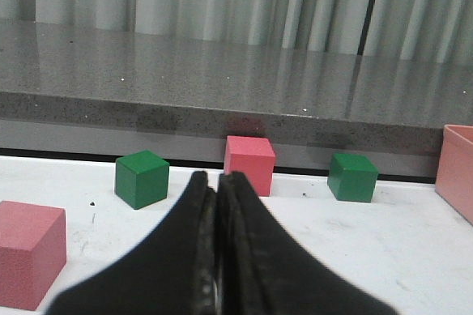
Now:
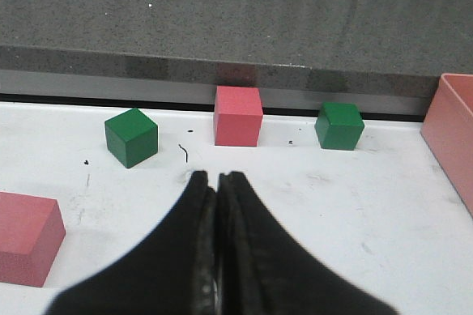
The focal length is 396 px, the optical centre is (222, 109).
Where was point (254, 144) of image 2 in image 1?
[267, 193]
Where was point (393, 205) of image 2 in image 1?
[422, 248]
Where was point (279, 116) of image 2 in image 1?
[290, 174]
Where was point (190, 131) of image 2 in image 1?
hidden
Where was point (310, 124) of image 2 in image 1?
[322, 181]
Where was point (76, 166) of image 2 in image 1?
[82, 206]
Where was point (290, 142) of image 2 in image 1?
[303, 194]
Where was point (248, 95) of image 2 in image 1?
[258, 142]
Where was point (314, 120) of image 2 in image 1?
[325, 178]
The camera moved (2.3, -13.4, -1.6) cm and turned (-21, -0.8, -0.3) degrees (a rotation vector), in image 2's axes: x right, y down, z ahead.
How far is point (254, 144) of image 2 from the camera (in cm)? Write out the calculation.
Same point in image 1: (267, 193)
Lens distortion: small
Without the rotation = (267, 193) rotated by (21, 0.8, 0.3) degrees = (272, 46)
Shift in y = 46 − 144 = -98 px
Pixels from centre = 46 − 109 = -63 px
Depth = (focal length × move down − pixels from centre × move ahead) ÷ shift = (396 × (-13.4) − (-63) × (-1.6)) ÷ (-98) = (-5306.4 − 100.8) ÷ (-98) = -5407.2 ÷ (-98) = 55.2 cm
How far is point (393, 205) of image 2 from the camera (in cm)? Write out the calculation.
Same point in image 1: (422, 248)
Lens distortion: small
Without the rotation = (422, 248) rotated by (21, 0.8, 0.3) degrees = (417, 99)
Shift in y = 99 − 205 = -106 px
Pixels from centre = 99 − 109 = -10 px
Depth = (focal length × move down − pixels from centre × move ahead) ÷ shift = (396 × (-13.4) − (-10) × (-1.6)) ÷ (-106) = (-5306.4 − 16) ÷ (-106) = -5322.4 ÷ (-106) = 50.2 cm
